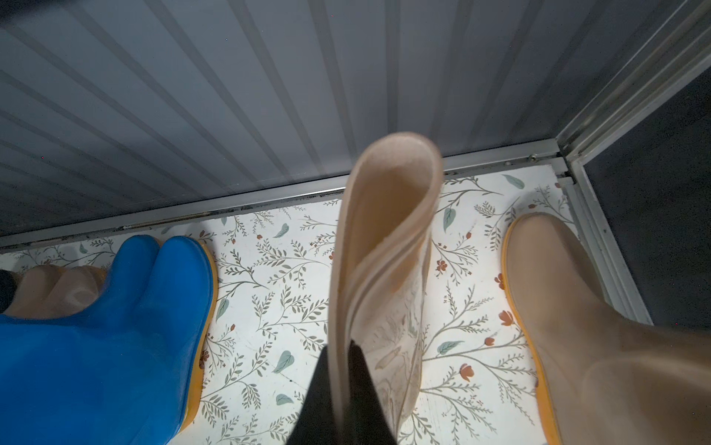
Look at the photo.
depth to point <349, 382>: 2.9 in
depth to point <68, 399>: 8.1 in
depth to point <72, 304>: 14.4 in
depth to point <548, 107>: 12.2 in
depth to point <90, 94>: 9.4 in
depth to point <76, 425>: 8.0 in
